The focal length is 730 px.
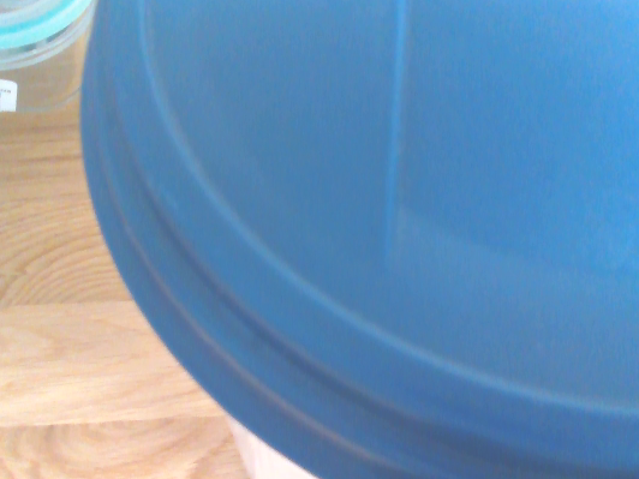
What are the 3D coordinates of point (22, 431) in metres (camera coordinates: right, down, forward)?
(-0.113, 0.073, 0.277)

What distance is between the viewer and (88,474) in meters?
0.27

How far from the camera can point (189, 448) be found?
0.28 m

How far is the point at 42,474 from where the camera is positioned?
0.27 metres

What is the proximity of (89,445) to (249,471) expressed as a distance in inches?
2.44

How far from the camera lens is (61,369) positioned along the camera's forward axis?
289 mm

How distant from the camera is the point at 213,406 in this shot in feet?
0.93

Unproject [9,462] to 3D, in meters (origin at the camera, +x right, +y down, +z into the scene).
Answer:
(-0.116, 0.084, 0.272)

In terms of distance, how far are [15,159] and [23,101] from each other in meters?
0.03

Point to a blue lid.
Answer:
(320, 205)

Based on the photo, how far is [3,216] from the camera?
317mm

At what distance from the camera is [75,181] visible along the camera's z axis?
1.071 feet

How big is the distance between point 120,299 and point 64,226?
44mm

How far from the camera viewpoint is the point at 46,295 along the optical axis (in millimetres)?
302

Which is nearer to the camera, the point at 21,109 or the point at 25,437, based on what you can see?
the point at 25,437

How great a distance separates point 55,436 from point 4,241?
89mm
